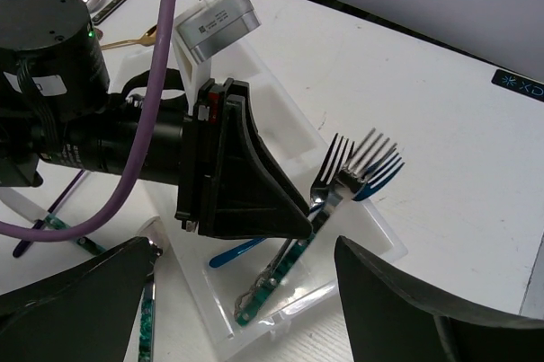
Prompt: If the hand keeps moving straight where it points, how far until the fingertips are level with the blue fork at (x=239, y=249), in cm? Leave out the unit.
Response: 11.7

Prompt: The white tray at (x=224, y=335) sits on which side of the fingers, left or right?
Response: left

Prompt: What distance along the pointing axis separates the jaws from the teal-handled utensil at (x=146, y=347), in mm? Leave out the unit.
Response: 25

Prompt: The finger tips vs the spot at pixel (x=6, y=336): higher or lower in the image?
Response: higher

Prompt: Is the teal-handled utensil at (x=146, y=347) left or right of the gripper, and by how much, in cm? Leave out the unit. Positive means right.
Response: -9.9

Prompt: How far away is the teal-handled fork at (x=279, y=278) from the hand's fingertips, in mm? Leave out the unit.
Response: 180

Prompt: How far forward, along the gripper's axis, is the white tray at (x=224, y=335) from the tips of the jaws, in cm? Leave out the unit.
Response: 2.4

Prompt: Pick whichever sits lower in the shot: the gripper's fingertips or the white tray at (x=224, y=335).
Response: the white tray at (x=224, y=335)

